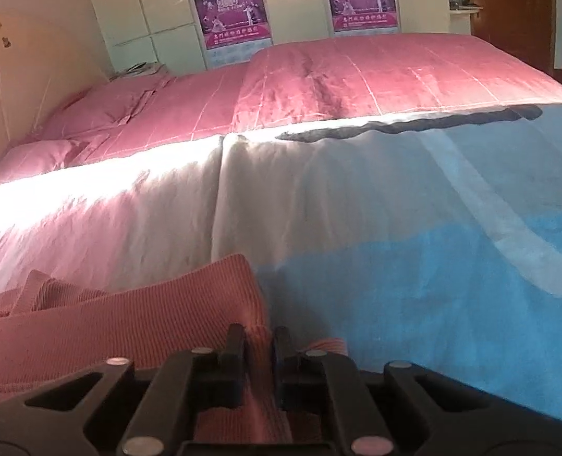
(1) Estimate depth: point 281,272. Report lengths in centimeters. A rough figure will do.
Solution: 23
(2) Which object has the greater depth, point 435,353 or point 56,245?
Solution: point 56,245
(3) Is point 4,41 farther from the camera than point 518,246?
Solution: Yes.
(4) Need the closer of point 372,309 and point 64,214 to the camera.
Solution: point 372,309
